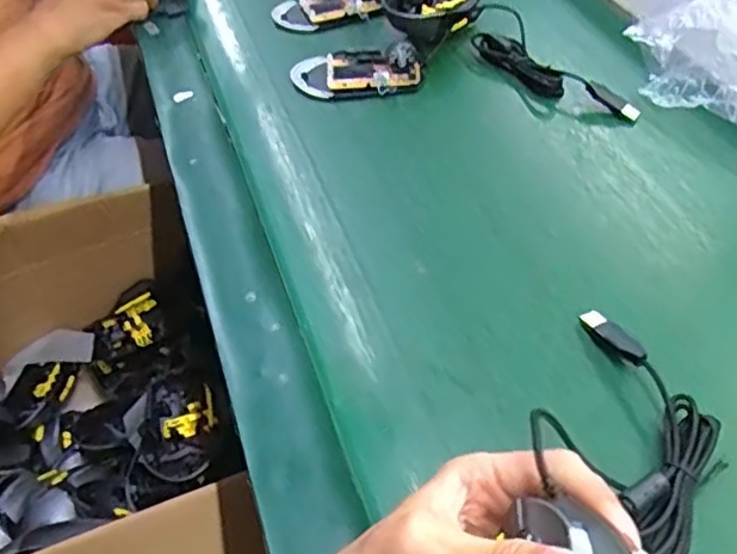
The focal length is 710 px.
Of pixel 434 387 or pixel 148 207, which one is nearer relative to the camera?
pixel 434 387

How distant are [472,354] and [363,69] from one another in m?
0.299

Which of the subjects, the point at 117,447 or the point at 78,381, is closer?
the point at 117,447

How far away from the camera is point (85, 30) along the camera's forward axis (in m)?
0.647

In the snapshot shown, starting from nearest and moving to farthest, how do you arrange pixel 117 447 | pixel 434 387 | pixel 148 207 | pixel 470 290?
pixel 434 387, pixel 470 290, pixel 117 447, pixel 148 207

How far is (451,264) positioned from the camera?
0.472 m

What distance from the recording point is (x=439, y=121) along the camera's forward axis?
573mm

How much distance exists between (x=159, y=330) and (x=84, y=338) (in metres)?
0.083

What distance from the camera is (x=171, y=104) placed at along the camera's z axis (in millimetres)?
595

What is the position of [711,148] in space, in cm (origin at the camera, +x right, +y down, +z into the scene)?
(25.8, -9.6, 53.6)

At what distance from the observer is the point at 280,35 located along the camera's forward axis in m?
0.683

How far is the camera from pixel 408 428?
0.395 m

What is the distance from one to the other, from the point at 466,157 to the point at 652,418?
0.775ft

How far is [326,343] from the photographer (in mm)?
434

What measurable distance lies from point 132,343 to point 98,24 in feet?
1.121

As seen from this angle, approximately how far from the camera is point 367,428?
39.6cm

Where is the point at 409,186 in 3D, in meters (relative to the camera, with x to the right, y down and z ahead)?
(0.030, -0.066, 0.521)

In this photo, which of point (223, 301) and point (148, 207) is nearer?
point (223, 301)

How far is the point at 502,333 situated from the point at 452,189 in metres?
0.129

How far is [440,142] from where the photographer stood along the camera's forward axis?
0.551 meters

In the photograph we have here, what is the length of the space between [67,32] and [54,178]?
0.217m

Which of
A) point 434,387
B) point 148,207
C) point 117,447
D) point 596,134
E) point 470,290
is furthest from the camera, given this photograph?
point 148,207

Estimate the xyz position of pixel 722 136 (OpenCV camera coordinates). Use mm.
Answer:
(270, -107, 544)
